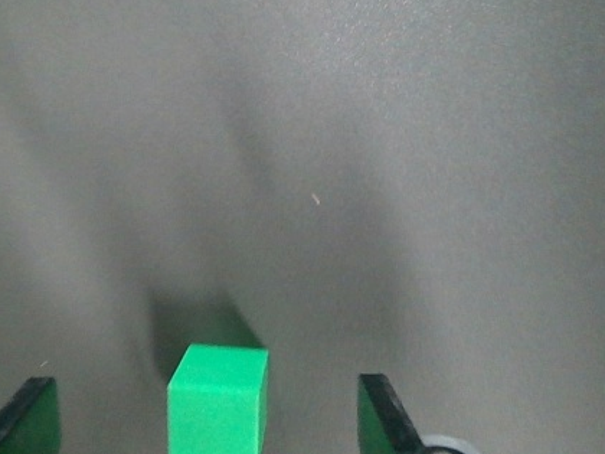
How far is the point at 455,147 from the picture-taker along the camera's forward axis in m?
0.219

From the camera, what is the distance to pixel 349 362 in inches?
9.47

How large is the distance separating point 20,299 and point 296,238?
126 mm

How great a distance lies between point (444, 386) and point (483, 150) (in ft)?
0.324

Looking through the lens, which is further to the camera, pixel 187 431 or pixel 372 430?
pixel 187 431

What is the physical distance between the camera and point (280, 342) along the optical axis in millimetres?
240

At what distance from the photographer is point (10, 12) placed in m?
0.211

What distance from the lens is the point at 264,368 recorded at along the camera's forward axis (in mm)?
228

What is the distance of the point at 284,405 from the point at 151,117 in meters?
0.135

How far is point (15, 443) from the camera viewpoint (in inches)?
4.74

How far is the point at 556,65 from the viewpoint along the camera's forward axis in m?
0.211

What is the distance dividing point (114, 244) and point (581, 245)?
0.613 feet

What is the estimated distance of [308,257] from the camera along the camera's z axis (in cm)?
23.0

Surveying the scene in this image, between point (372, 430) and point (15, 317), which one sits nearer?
point (372, 430)

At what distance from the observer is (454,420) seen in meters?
0.245

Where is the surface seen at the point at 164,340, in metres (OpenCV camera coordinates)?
(-0.060, 0.050, 0.241)

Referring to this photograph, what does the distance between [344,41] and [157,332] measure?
144 millimetres

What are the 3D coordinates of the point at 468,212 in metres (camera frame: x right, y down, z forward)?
(0.064, -0.006, 0.224)

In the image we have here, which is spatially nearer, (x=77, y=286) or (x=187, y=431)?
(x=187, y=431)

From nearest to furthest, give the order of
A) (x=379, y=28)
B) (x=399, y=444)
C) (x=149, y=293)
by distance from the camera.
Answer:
(x=399, y=444) → (x=379, y=28) → (x=149, y=293)

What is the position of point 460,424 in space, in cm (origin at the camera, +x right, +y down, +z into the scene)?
(6.5, 8.3, 24.5)

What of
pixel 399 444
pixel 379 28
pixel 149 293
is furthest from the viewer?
pixel 149 293

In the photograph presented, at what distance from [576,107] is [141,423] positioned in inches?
8.74
